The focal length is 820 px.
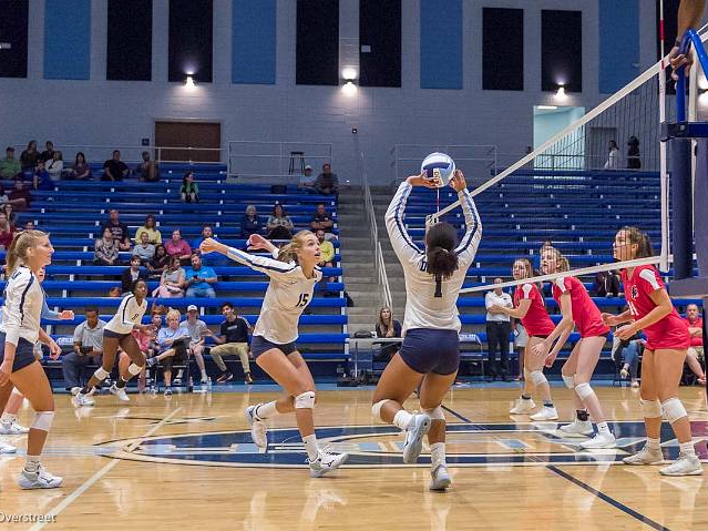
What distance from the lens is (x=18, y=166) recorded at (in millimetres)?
20091

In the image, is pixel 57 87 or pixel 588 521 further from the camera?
pixel 57 87

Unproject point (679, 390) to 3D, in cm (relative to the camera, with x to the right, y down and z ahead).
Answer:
(517, 199, 1304)

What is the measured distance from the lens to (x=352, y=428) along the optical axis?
837 centimetres

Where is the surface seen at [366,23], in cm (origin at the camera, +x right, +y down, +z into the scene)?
(33, -660, 2230)

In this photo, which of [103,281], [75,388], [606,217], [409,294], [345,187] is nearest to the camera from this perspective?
[409,294]

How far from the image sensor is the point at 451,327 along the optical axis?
5257mm

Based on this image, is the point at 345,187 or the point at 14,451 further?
the point at 345,187

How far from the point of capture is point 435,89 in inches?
885

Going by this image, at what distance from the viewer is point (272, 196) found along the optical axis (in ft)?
63.6

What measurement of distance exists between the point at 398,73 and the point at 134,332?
39.7ft

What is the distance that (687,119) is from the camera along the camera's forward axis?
10.0ft

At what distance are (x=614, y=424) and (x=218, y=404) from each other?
201 inches

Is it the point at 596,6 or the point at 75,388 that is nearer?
the point at 75,388

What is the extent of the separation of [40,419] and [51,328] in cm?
1020

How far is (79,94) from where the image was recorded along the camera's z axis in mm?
21483

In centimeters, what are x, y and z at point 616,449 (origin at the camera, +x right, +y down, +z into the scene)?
(229, 160, 715)

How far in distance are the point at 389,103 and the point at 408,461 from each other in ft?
60.1

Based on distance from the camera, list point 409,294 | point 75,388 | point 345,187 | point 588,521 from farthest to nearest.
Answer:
point 345,187 → point 75,388 → point 409,294 → point 588,521

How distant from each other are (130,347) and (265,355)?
584 cm

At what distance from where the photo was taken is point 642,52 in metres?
23.2

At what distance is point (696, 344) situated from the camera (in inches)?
468

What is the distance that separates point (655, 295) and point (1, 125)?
64.1ft
